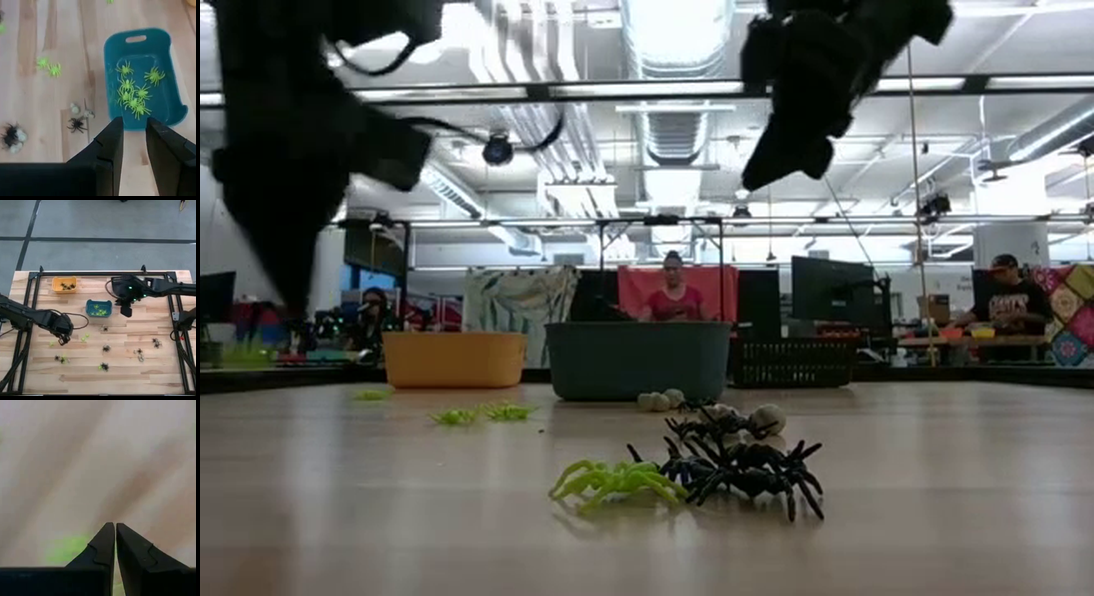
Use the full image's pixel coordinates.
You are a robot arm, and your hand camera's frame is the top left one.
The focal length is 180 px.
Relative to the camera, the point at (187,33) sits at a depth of 31cm.
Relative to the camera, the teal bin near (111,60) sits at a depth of 29cm.
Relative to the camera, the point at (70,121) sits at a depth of 31cm.
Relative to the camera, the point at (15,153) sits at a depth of 31cm.
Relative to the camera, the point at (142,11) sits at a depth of 35cm.
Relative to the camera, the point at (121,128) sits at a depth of 9cm.
